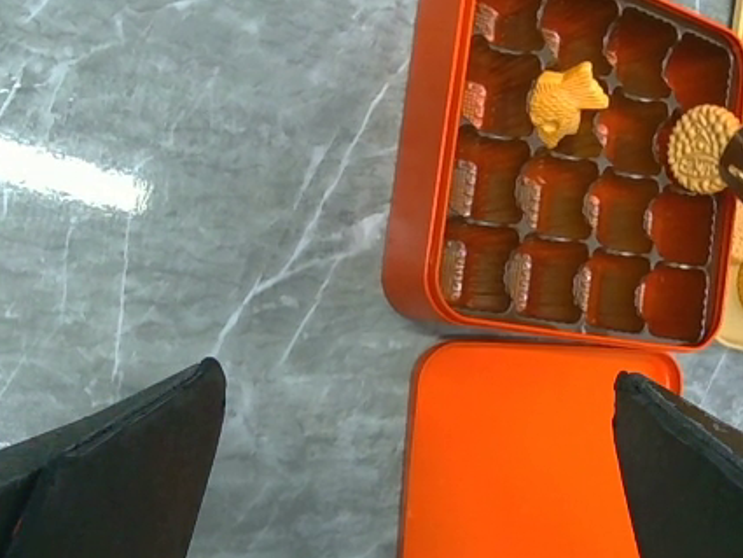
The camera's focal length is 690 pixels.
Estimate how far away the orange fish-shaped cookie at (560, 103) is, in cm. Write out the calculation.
Actual span ≈ 3.8 cm
Endpoints: (530, 118), (600, 85)
Span in pixels = √((600 − 530)² + (118 − 85)²) = 77 px
Distance from the camera = focal length × actual span / span in pixels = 690 × 3.8 / 77 = 34.1 cm
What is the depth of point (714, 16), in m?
0.456
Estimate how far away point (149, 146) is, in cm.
30.1
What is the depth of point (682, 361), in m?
0.448
